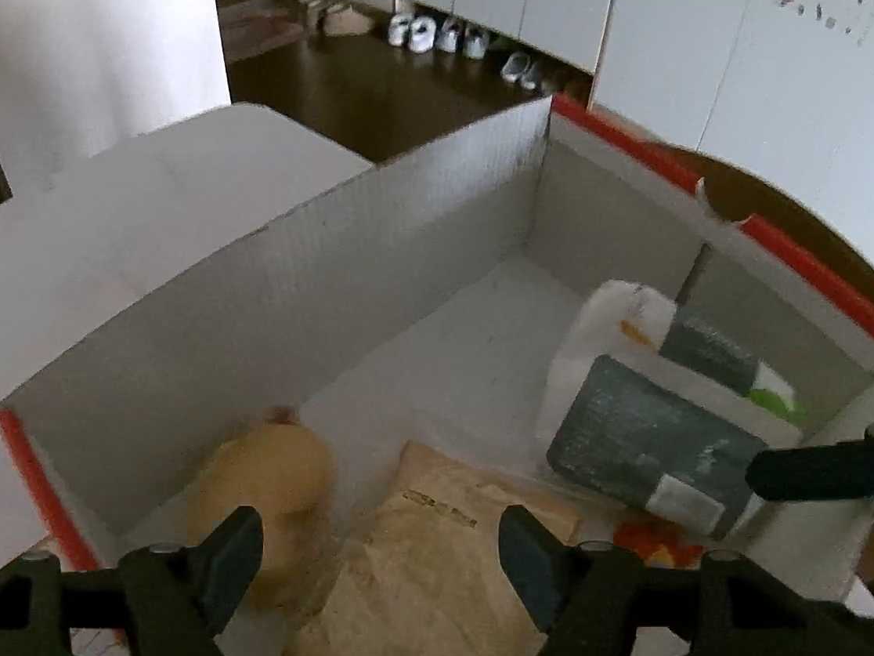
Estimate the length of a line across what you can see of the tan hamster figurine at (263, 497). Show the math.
True size ≈ 5.1 cm
Edge pixels: (214, 452), (312, 543)
Size in the image = √((312 - 214)² + (543 - 452)²) = 134 px
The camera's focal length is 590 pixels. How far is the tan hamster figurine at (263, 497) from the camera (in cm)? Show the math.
Distance from the camera = focal length × true size / size in the image = 590 × 5.1 / 134 = 22.5 cm
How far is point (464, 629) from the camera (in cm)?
19.1
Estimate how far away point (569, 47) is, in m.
1.649
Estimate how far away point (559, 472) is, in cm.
24.1
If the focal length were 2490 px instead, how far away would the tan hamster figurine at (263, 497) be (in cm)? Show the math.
Distance from the camera = focal length × true size / size in the image = 2490 × 5.1 / 134 = 94.8 cm
